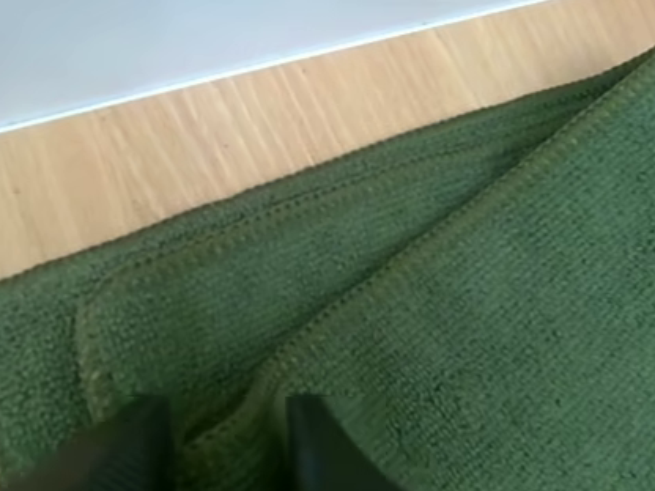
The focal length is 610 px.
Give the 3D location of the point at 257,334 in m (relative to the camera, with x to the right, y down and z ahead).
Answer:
(-0.016, 0.020, 0.136)

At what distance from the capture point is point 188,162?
152 millimetres

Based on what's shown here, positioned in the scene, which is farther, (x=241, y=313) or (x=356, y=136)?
(x=356, y=136)

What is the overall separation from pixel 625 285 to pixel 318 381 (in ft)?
0.274

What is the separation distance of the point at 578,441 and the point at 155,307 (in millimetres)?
102

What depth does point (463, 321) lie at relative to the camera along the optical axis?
0.142 m

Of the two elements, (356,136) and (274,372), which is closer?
(274,372)

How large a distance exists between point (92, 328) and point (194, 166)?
49 millimetres

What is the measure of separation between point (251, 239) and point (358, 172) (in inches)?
1.37

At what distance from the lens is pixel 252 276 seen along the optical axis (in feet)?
0.458

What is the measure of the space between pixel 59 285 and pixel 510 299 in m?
0.104

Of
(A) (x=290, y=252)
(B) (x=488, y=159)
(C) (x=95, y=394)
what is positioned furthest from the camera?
(B) (x=488, y=159)

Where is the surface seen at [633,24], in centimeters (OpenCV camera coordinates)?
(9.6, -6.9, 19.8)

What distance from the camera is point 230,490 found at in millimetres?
115

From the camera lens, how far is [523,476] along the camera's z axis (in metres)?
0.139

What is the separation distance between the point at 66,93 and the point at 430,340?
105 mm

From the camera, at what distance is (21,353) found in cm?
12.7

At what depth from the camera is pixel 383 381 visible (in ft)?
0.446

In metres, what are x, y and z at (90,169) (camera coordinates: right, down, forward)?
(-0.057, -0.018, 0.145)

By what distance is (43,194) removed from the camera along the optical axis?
0.141m

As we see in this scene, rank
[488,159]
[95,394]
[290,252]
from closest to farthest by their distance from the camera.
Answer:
[95,394], [290,252], [488,159]

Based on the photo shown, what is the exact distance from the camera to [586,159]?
161 millimetres

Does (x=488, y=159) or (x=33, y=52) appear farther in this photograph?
(x=488, y=159)
